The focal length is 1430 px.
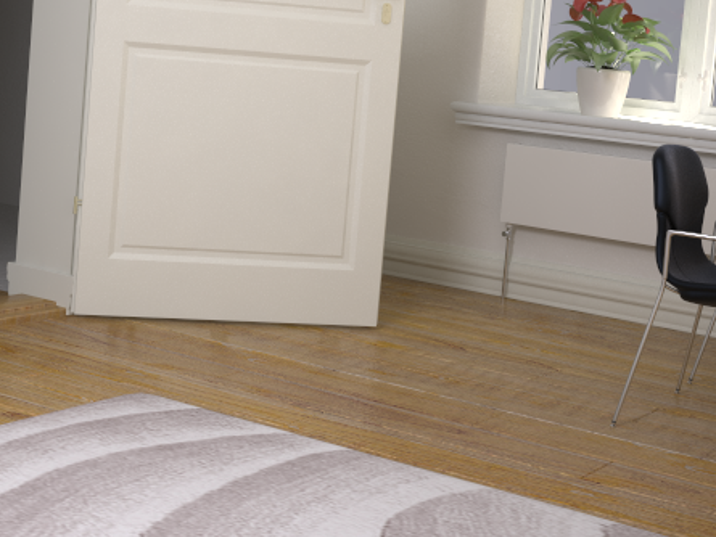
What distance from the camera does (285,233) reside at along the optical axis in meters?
5.04

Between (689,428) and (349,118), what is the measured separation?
1615 millimetres

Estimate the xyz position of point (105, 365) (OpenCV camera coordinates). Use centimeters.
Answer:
(-76, 29, 431)

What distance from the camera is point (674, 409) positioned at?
4.42m

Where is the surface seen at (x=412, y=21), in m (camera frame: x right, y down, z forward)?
(0.24, -1.09, 6.22)

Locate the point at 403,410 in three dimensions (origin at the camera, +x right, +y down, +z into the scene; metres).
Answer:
(0.13, 0.40, 4.11)

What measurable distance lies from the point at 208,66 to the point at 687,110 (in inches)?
86.1

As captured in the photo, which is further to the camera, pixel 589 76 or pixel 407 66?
pixel 407 66

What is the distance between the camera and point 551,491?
3.50 metres

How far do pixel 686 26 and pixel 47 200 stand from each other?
9.07 ft

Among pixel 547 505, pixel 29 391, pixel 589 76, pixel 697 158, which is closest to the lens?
pixel 547 505

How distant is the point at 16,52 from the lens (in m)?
7.55

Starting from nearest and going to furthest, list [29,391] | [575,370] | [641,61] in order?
[29,391] < [575,370] < [641,61]

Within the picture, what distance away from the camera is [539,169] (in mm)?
5861

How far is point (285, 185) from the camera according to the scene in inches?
197

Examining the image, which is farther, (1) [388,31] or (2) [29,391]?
(1) [388,31]

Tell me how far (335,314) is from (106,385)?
1.23 m

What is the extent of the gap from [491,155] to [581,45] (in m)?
0.61

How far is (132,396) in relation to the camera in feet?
13.0

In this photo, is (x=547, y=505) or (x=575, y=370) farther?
(x=575, y=370)

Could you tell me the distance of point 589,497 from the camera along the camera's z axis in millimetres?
3479

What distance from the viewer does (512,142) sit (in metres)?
6.02

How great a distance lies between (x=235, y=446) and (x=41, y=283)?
5.53 feet
